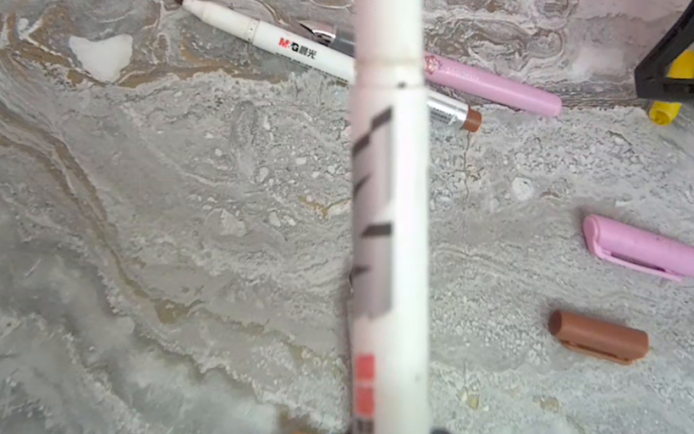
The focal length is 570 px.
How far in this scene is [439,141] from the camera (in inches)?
9.57

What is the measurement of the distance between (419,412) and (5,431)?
0.539 ft

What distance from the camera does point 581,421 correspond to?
23.8cm

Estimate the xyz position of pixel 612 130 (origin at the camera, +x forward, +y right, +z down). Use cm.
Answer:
(26.7, 13.1, -4.0)

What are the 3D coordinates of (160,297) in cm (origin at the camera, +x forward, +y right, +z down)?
(20.8, -6.3, 2.4)

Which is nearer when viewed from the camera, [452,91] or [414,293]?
[414,293]

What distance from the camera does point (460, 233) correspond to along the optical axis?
23.9 cm

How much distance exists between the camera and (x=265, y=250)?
0.22 metres

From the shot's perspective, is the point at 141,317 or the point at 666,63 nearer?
the point at 141,317

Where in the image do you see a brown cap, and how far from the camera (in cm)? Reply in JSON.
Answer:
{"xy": [597, 336], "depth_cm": 23.5}

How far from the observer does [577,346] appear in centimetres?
23.8

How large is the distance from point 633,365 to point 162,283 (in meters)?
0.20

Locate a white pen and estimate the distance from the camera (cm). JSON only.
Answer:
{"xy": [386, 78], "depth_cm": 6.8}

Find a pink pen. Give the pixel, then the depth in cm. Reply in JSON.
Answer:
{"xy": [496, 86], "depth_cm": 24.4}

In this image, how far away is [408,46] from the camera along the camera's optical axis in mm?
68

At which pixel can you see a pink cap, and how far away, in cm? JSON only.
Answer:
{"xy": [640, 249], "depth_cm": 24.7}

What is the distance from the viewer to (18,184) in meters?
0.20

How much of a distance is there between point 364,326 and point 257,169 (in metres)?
0.15

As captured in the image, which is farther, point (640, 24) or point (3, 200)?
point (640, 24)

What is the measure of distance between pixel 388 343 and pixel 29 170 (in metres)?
0.17

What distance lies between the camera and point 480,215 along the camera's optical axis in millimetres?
242
